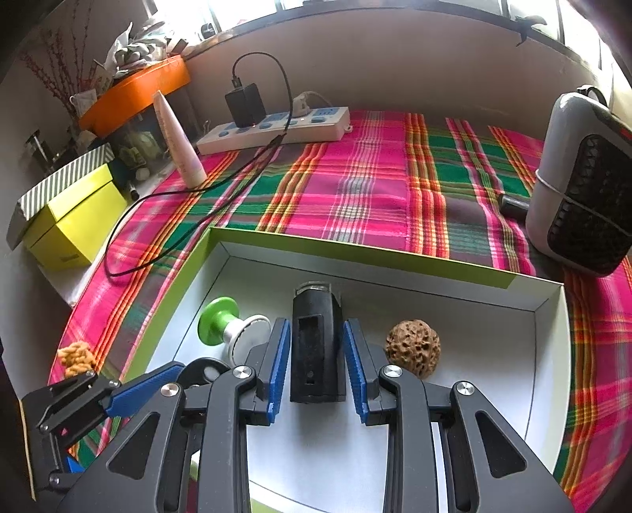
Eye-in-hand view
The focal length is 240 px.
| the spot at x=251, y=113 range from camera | 30.8 cm |
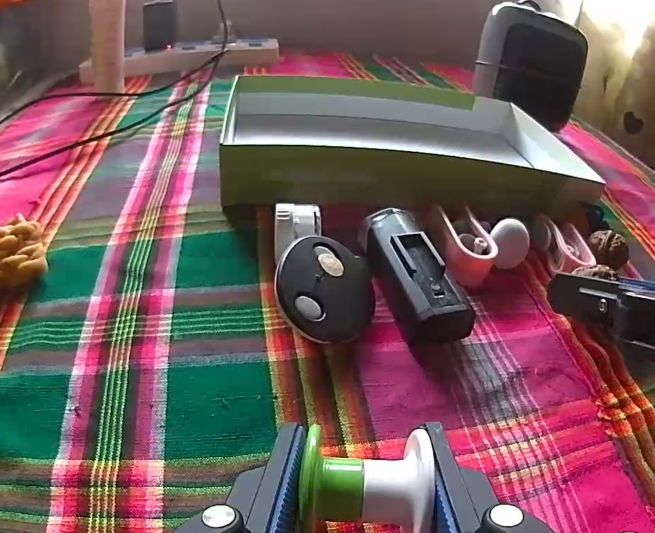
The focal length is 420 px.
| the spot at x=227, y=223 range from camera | 20.7 cm |
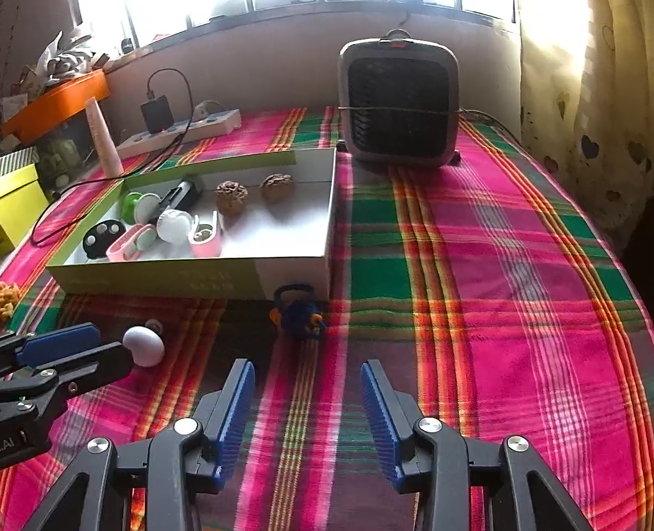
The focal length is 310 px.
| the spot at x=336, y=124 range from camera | 42.4 cm |
